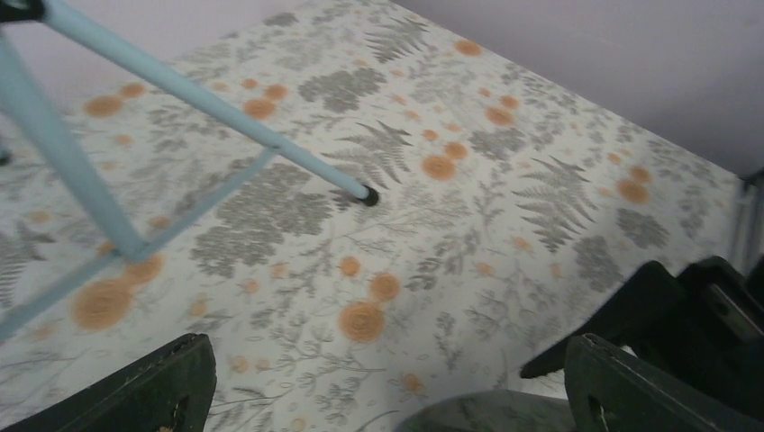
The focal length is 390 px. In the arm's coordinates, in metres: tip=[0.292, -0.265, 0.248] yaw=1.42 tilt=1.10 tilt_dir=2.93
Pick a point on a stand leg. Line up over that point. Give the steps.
Stand leg: at (27, 107)
Where the gripper would land: below the picture
Gap right in the picture ≈ -0.176 m
Gap up in the picture ≈ 0.128 m
Picture right, in the arm's axes = (cos(yaw), sin(yaw)) = (cos(1.42), sin(1.42)) = (0.150, 0.989)
Picture up, in the arm's axes = (-sin(yaw), cos(yaw)) = (-0.989, 0.150)
Move = gap right × picture right + gap up × picture up = -0.176 × (0.150, 0.989) + 0.128 × (-0.989, 0.150) = (-0.153, -0.155) m
Goal = tip + move = (0.292, -0.265) + (-0.153, -0.155) = (0.139, -0.420) m
Length of the move = √((-0.153)² + (-0.155)²) = 0.218 m
Lined up before the move (within 0.02 m)? 0.218 ≥ 0.02, so no
